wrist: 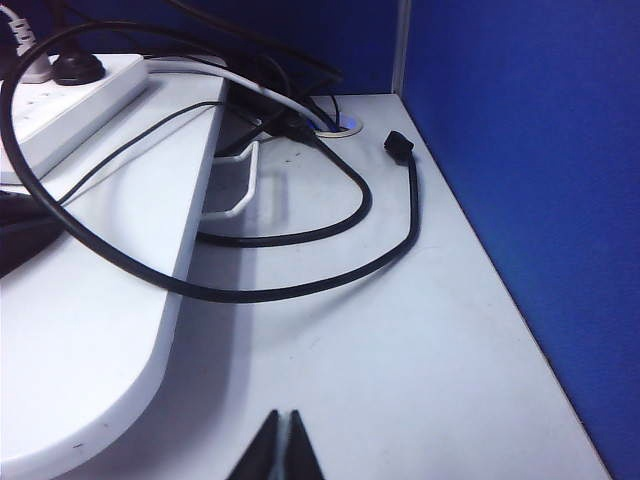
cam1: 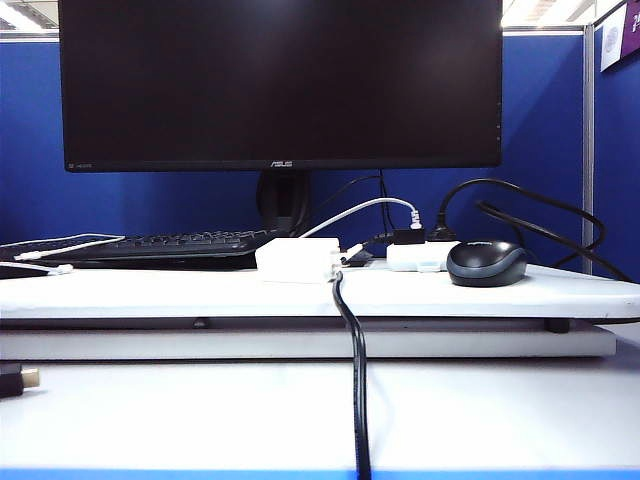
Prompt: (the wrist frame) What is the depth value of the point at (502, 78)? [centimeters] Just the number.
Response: 30.0

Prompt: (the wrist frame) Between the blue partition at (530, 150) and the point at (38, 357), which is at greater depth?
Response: blue partition at (530, 150)

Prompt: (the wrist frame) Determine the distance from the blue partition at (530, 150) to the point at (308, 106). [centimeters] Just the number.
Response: 28.5

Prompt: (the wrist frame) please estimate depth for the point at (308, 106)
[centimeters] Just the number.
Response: 50.0

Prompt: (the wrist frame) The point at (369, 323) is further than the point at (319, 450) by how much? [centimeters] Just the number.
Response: 6.2

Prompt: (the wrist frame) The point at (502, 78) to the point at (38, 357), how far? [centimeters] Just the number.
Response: 30.1

